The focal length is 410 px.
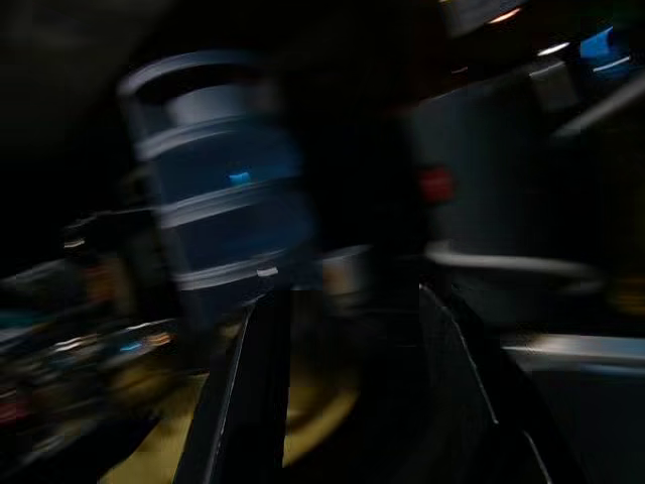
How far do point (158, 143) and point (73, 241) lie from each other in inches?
13.96

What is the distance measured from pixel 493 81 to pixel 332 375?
0.305m

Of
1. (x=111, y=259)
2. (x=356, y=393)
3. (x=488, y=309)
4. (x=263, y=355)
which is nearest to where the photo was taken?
(x=263, y=355)

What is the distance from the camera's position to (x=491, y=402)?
6.7 centimetres

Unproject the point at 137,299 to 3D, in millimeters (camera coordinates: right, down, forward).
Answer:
(-384, 136, 851)

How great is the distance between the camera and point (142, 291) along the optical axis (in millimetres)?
854

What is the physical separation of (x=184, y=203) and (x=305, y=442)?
40.2 cm

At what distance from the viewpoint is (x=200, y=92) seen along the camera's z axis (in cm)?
61.0

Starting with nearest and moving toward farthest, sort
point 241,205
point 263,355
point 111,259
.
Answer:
1. point 263,355
2. point 241,205
3. point 111,259

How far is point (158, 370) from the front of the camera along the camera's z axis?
417 mm

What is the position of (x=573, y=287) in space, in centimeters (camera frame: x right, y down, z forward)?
(25.8, 5.4, 41.4)

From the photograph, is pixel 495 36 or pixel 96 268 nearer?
pixel 495 36

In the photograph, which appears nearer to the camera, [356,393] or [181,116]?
[356,393]

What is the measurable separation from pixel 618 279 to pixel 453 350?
386 mm

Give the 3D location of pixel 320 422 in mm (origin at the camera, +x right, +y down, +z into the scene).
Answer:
(0, 145, 313)

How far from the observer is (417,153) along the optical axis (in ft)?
1.448

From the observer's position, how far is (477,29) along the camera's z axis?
1.607 ft

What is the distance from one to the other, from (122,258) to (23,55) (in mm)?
459

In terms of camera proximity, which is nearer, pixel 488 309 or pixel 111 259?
pixel 488 309

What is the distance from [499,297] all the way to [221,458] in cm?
40.8

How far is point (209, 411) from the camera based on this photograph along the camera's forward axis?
0.068 m

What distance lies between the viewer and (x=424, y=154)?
431mm

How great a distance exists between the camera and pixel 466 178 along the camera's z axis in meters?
0.403
